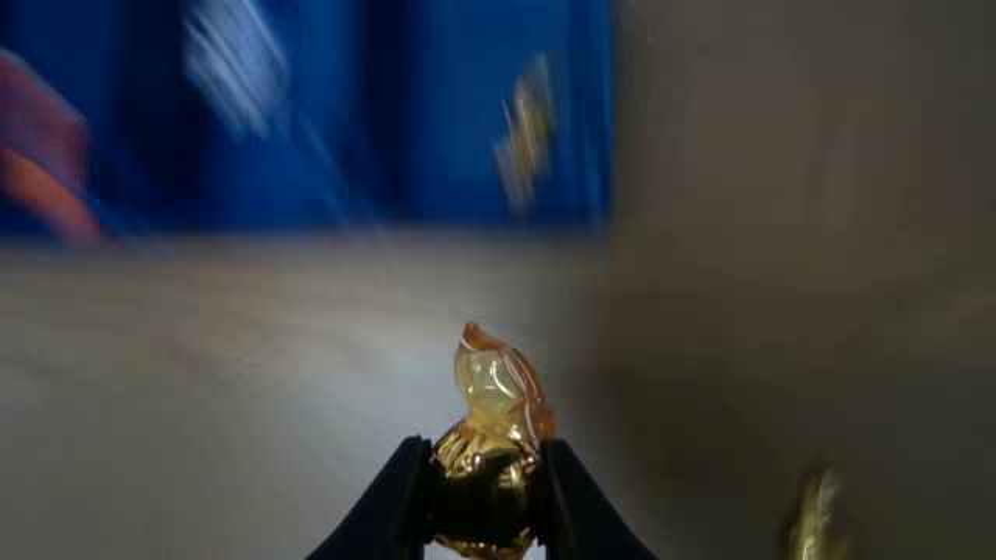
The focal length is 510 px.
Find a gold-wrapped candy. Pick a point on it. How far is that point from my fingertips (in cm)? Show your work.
Where the fingertips would meet: pixel (496, 441), depth ≈ 9.9 cm
Gold-wrapped candy: pixel (486, 453), depth ≈ 8.6 cm
Ahead = object depth - fingertip depth = 8.6 - 9.9 = -1.3 cm
Right of the fingertips ≈ -0.2 cm
Down from the fingertips ≈ -0.2 cm
Distance = √(ahead² + right² + down²) = √((-1.3)² + (-0.2)² + (-0.2)²) = 1.3 cm
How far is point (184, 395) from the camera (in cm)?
26.2
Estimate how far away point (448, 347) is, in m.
0.254
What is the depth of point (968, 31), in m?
0.253
